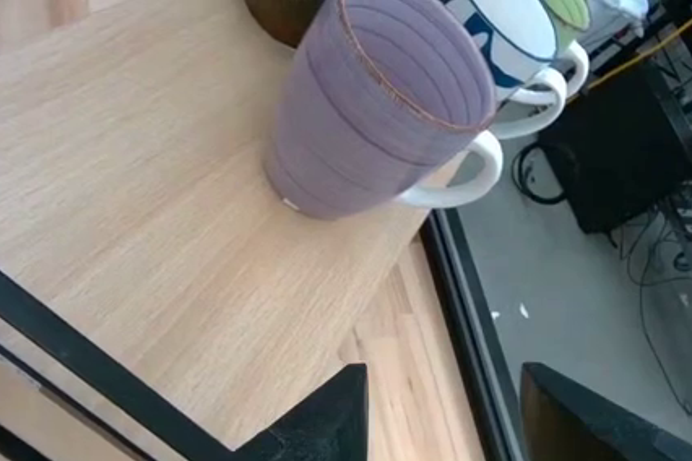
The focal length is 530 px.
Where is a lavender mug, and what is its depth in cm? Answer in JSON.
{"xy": [389, 103], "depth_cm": 20.5}
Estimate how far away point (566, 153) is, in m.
2.527
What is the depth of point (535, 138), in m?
2.646
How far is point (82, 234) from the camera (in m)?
0.212
